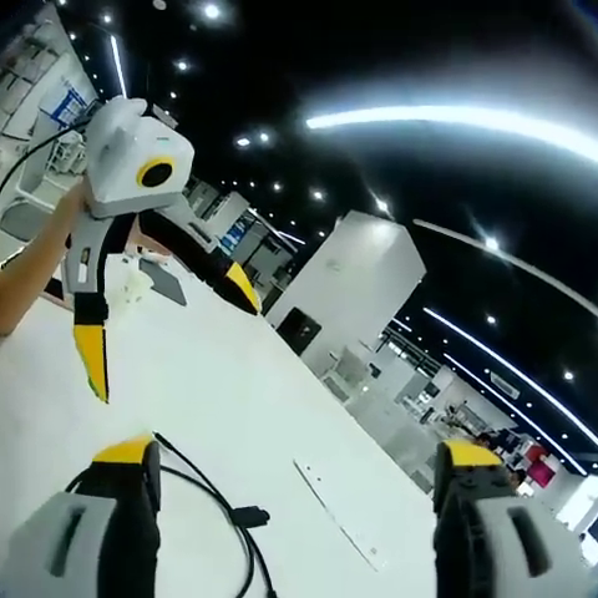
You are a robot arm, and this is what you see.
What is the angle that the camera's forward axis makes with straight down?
89°
